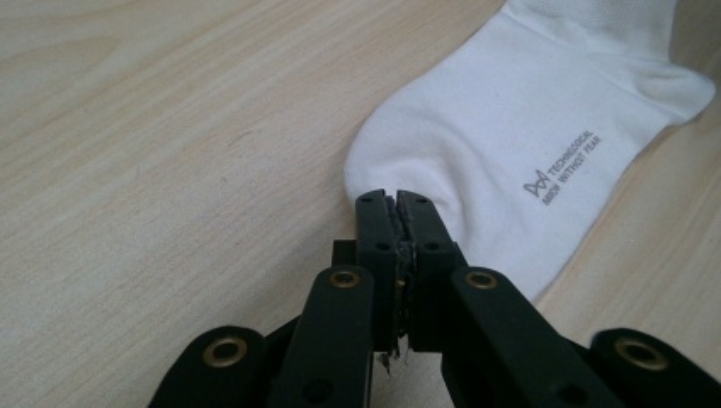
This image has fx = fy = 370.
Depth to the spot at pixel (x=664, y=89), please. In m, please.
0.161

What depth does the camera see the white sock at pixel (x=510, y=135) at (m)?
0.139

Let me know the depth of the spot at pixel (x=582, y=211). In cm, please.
13.3

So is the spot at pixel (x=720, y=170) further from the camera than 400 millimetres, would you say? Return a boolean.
False

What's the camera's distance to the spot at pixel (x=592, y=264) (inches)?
5.0

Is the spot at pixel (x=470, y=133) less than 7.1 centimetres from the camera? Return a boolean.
False

